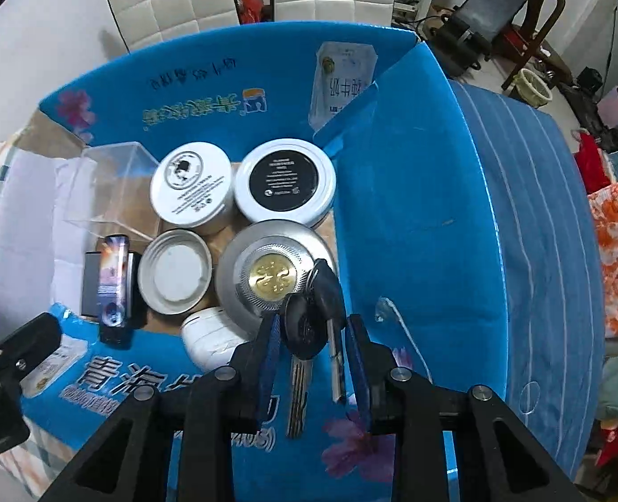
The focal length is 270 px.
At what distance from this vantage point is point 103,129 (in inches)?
6.87

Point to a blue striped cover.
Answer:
[536, 215]

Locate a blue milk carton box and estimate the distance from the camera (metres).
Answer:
(416, 197), 0.144 metres

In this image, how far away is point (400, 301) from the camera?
0.495 ft

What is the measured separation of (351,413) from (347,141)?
0.613 feet

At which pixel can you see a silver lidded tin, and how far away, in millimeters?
(271, 278), 143 millimeters

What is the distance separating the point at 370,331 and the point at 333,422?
67 mm

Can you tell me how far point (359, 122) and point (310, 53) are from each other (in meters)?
0.064

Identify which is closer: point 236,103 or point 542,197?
point 236,103

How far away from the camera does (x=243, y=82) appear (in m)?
0.164

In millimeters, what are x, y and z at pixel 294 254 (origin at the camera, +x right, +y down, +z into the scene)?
(-8, 2, 147)

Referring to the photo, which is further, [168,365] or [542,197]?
[542,197]

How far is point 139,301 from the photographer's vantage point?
0.180m

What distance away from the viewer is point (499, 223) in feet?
0.719

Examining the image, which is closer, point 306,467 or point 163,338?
point 306,467

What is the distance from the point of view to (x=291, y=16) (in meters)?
0.633

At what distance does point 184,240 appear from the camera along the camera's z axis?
18.7cm

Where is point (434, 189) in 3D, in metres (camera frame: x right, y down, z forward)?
(0.066, -0.032, 0.132)

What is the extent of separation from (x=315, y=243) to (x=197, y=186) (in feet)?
0.323

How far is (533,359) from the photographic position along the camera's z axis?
188 mm
